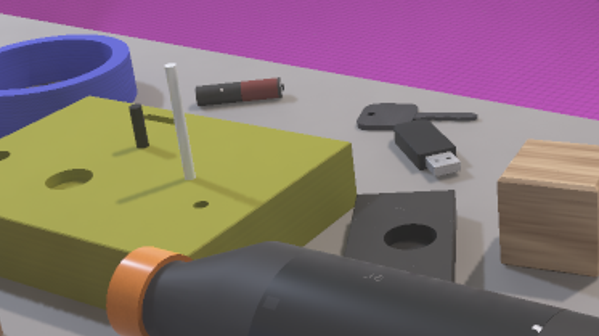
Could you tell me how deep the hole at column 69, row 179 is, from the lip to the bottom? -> 5 millimetres
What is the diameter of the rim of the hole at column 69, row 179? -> 19 millimetres
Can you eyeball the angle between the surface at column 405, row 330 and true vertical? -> 61 degrees
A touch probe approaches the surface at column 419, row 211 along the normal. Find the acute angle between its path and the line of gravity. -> 0 degrees
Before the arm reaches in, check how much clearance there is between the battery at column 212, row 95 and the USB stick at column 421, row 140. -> 84 millimetres
